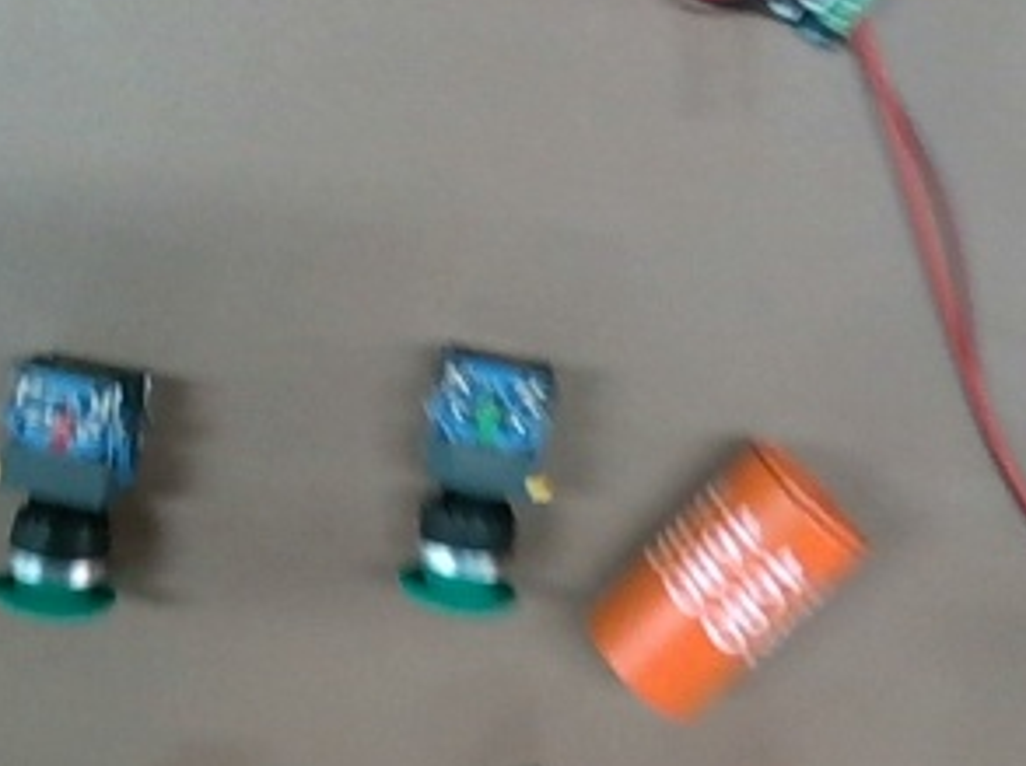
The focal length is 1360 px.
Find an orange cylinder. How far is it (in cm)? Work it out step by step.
Location: (754, 554)
Edges: (622, 677), (822, 487)
Size in pixels = √((822 − 622)² + (677 − 487)²) = 276 px
Physical size ≈ 8.4 cm
Distance from the camera = focal length × physical size ÷ size in pixels = 1360 × 8.4 ÷ 276 = 41.4 cm
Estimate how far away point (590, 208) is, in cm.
40.8
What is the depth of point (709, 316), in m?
0.418
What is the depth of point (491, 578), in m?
0.416
